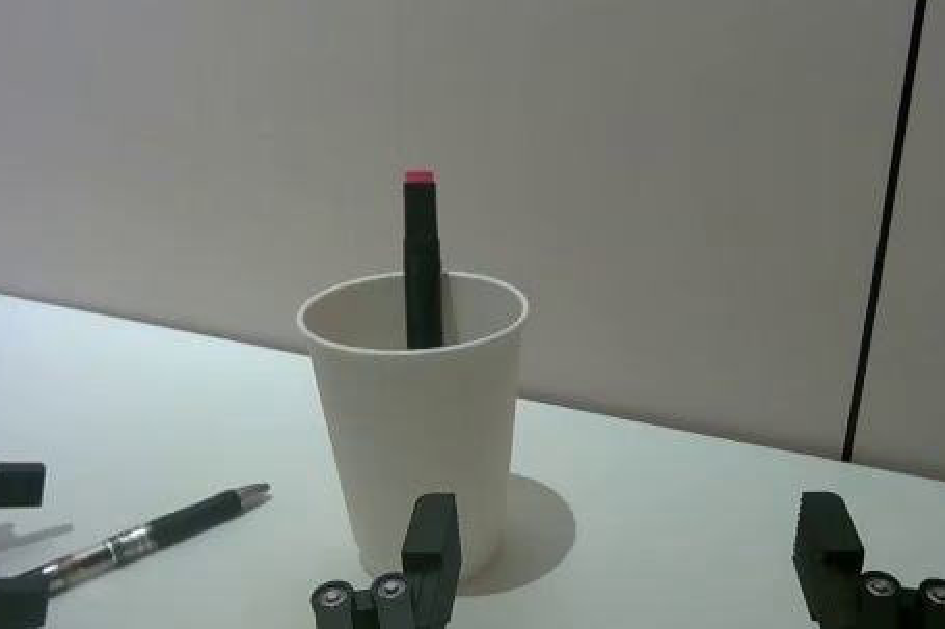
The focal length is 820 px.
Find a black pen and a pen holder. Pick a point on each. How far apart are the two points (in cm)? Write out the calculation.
Black pen: at (123, 549), depth ≈ 34.5 cm
Pen holder: at (418, 420), depth ≈ 29.0 cm
Gap in the image plane ≈ 15.0 cm
Depth gap = 34.5 - 29.0 = 5.5 cm
Straight-line distance = √(gap in the image plane² + depth gap²) = √(15.0² + 5.5²) = 16.0 cm
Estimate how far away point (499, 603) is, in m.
0.33
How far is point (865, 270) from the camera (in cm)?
39.6
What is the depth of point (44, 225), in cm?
59.8
